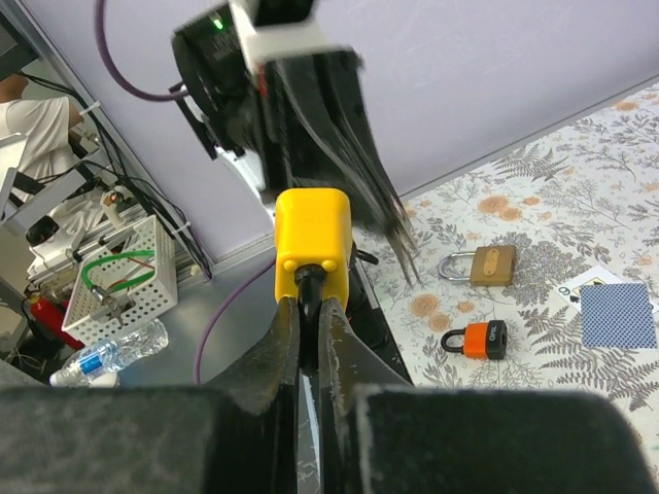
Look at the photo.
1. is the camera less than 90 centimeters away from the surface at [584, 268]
Yes
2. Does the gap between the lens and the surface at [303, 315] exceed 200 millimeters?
No
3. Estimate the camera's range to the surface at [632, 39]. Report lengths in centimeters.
83.9
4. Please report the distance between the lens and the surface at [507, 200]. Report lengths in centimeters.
70.0
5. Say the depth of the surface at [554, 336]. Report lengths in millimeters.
492
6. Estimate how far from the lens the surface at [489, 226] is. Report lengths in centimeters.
66.9
